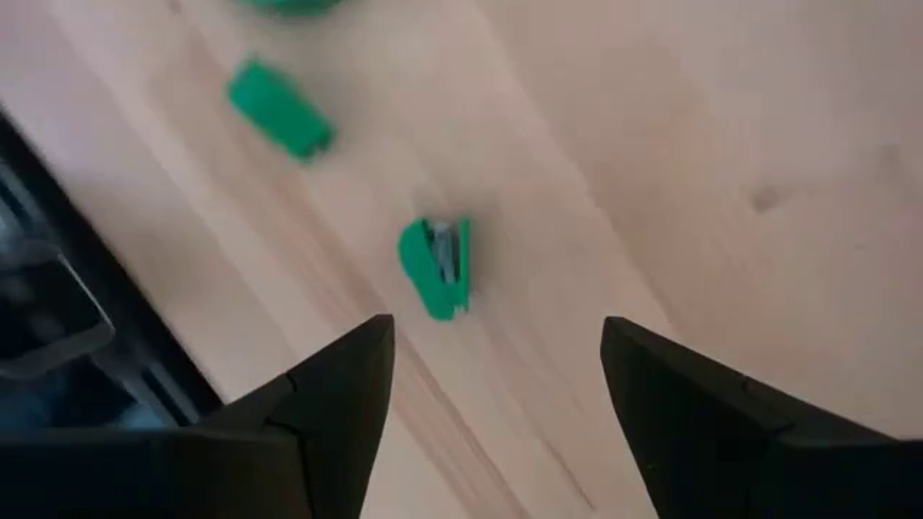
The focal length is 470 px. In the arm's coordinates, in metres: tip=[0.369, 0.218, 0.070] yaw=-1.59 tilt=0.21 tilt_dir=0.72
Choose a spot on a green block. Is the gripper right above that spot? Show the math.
Green block: at (281, 107)
Spot straight below the gripper: (516, 266)
Gap right in the image ≈ -0.084 m
Gap up in the image ≈ 0.059 m
Image right, in the arm's axes = (cos(yaw), sin(yaw)) = (cos(-1.59), sin(-1.59)) = (-0.019, -1.000)
Image up, in the arm's axes = (-sin(yaw), cos(yaw)) = (1.000, -0.019)
Move = gap right · image right + gap up · image up = -0.084 · (-0.019, -1.000) + 0.059 · (1.000, -0.019) = (0.061, 0.083) m
New position = tip + move = (0.369, 0.218) + (0.061, 0.083) = (0.430, 0.301) m
Length of the move = √(0.061² + 0.083²) = 0.103 m
Lined up (within 0.02 m)? 0.103 ≥ 0.02, so no
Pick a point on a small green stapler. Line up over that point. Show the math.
Small green stapler: at (436, 267)
Spot straight below the gripper: (516, 266)
Gap right in the image ≈ -0.029 m
Gap up in the image ≈ 0.002 m
Image right, in the arm's axes = (cos(yaw), sin(yaw)) = (cos(-1.59), sin(-1.59)) = (-0.019, -1.000)
Image up, in the arm's axes = (-sin(yaw), cos(yaw)) = (1.000, -0.019)
Move = gap right · image right + gap up · image up = -0.029 · (-0.019, -1.000) + 0.002 · (1.000, -0.019) = (0.003, 0.029) m
New position = tip + move = (0.369, 0.218) + (0.003, 0.029) = (0.372, 0.247) m
Length of the move = √(0.003² + 0.029²) = 0.029 m
Lined up to begin with (within 0.02 m)? 0.029 ≥ 0.02, so no
